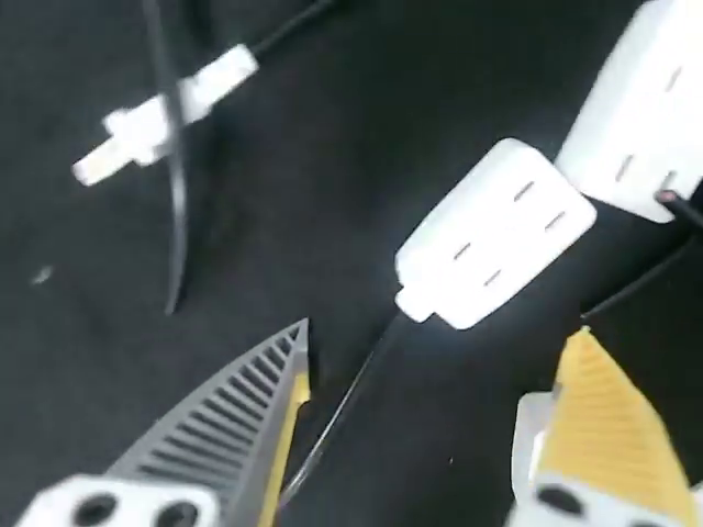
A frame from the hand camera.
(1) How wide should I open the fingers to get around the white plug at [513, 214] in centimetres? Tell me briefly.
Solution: Something like 3.2 cm.
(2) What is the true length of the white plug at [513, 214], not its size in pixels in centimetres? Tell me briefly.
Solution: Maybe 5.6 cm.
